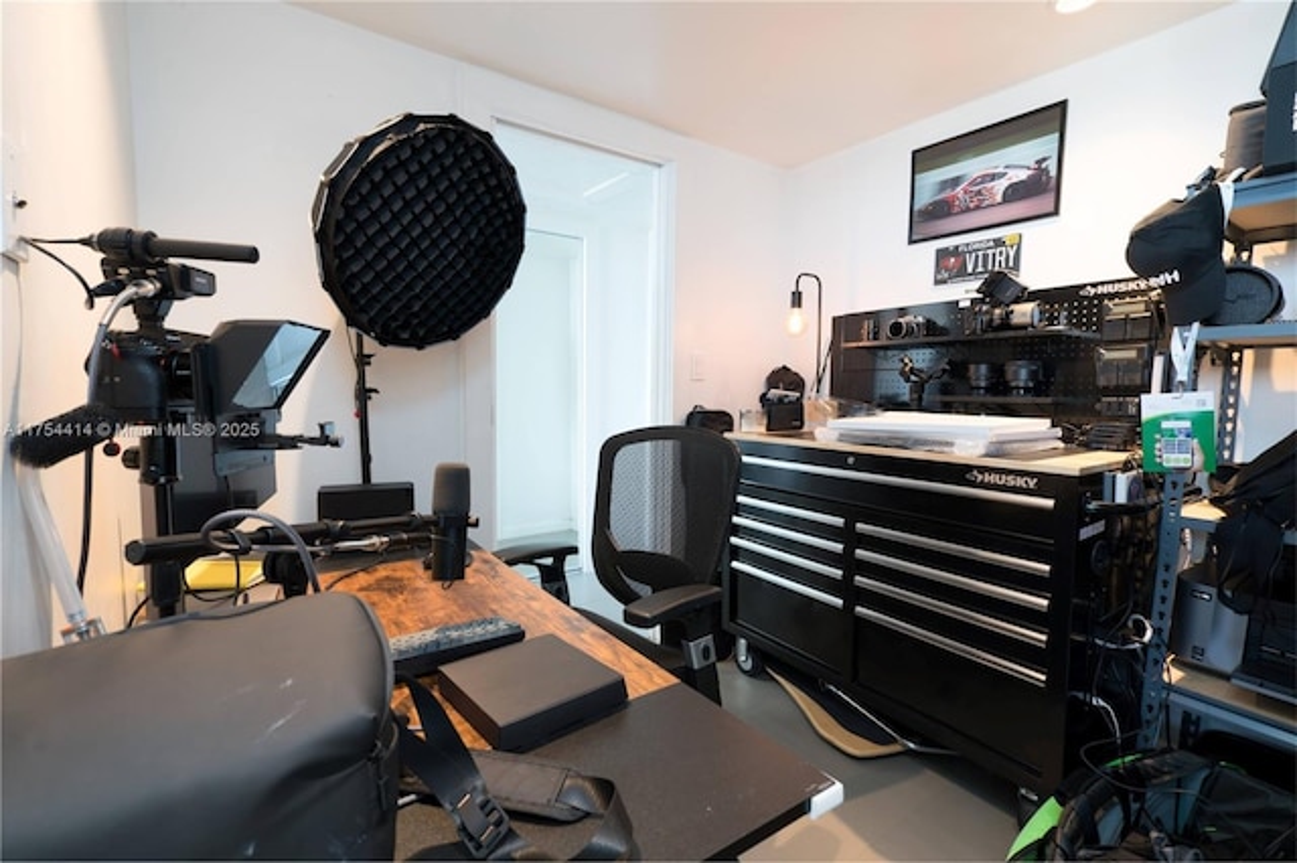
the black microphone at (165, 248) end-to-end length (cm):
23
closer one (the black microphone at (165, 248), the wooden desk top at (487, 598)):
black microphone
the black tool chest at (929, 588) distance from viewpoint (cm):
171
